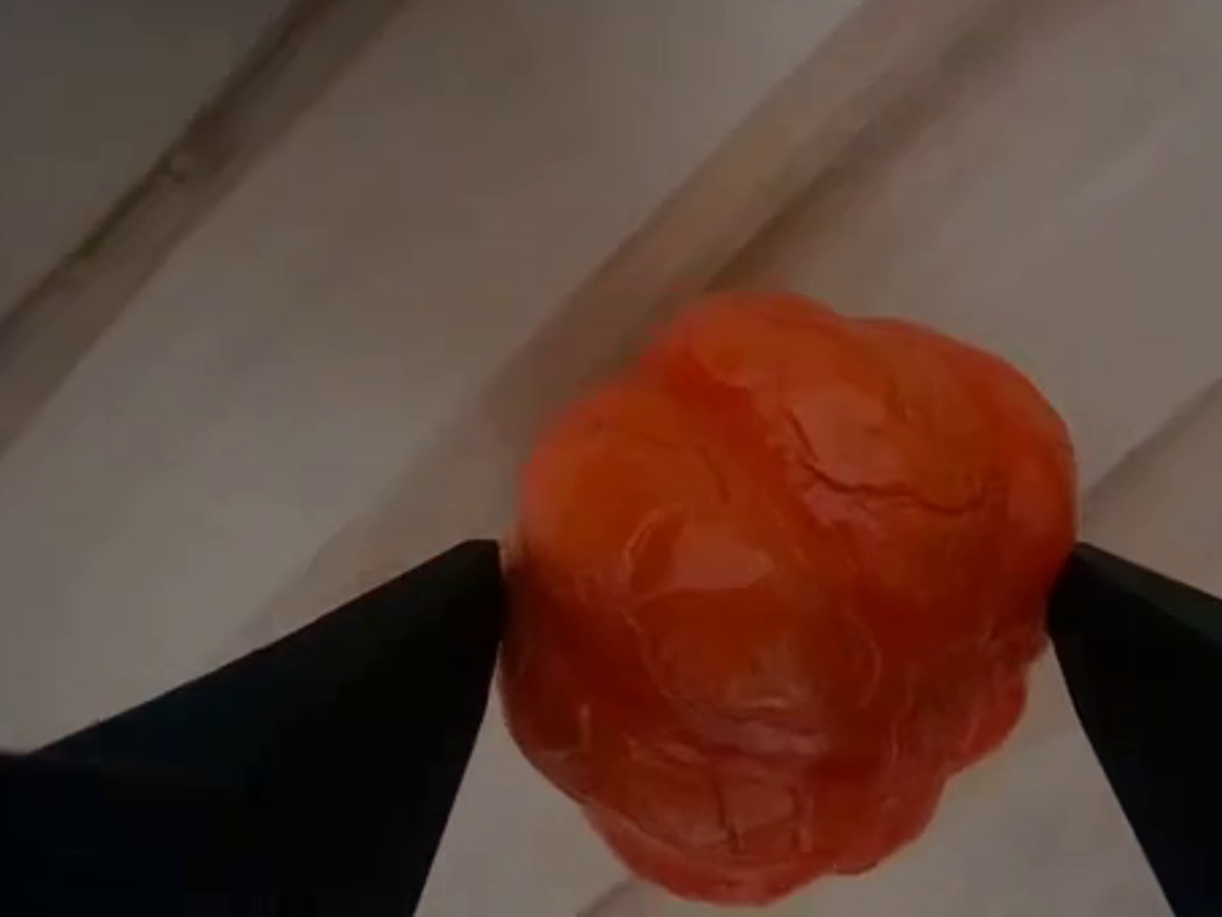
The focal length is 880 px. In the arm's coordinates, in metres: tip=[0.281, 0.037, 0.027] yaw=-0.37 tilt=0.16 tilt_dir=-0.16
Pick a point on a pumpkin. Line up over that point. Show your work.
Pumpkin: at (786, 624)
Going straight down, the gripper lands at: (791, 592)
Offset right in the picture ~ -0.005 m
Offset up in the picture ~ 0.009 m, after correcting for the viewing angle (in raw pixels, the point is below the landing spot)
Picture right, in the arm's axes = (cos(yaw), sin(yaw)) = (cos(-0.37), sin(-0.37)) = (0.932, -0.362)
Picture up, in the arm's axes = (-sin(yaw), cos(yaw)) = (0.362, 0.932)
Move = offset right * picture right + offset up * picture up = -0.005 * (0.932, -0.362) + 0.009 * (0.362, 0.932) = (-0.001, 0.010) m
New position = tip + move = (0.281, 0.037) + (-0.001, 0.010) = (0.280, 0.047) m
Length of the move = sqrt((-0.001)**2 + 0.010**2) = 0.010 m
Already lined up (within 0.02 m)? 0.010 < 0.02, so yes
